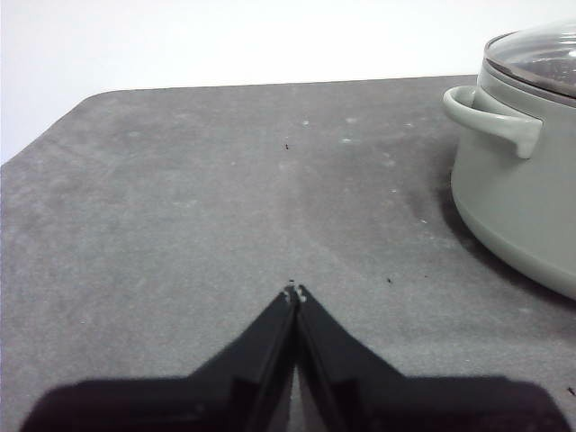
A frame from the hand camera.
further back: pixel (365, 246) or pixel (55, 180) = pixel (55, 180)
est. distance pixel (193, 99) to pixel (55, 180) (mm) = 296
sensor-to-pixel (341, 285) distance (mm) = 303
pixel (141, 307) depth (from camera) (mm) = 290
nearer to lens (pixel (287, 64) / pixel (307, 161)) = pixel (307, 161)
